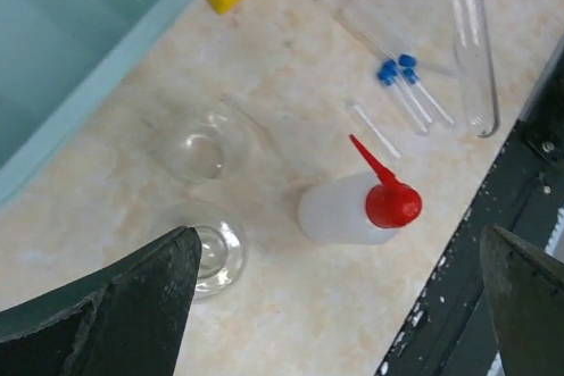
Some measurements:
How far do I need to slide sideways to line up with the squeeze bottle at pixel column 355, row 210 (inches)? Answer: 0.5 in right
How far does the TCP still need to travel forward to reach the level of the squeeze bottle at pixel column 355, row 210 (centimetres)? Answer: roughly 14.1 cm
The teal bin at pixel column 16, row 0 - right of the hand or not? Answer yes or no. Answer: no
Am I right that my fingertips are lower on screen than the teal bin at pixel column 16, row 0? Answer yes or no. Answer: yes
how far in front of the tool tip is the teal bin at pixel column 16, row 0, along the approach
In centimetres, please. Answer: roughly 27.1 cm
